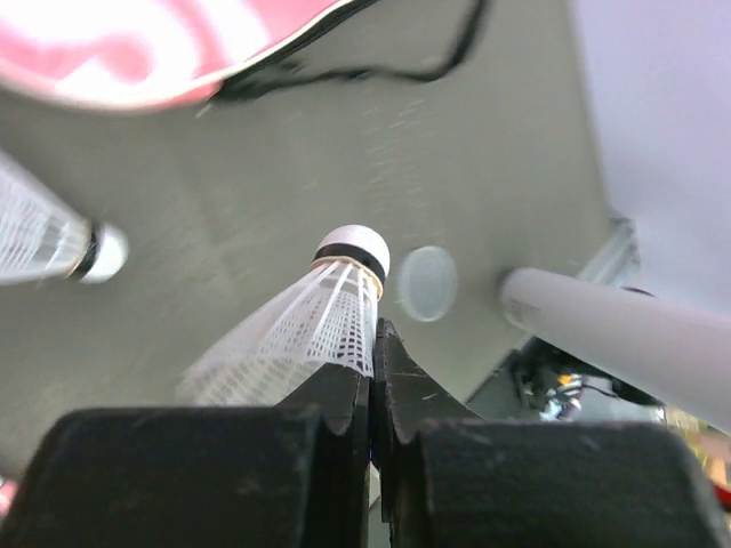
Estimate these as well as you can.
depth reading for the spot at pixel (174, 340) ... 0.257 metres
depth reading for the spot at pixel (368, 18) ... 0.352 metres
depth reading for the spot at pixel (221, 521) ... 0.029 metres
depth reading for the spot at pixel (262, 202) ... 0.293 metres
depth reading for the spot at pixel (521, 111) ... 0.508 metres
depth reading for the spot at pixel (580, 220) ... 0.616 metres
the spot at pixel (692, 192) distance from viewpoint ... 0.644 metres
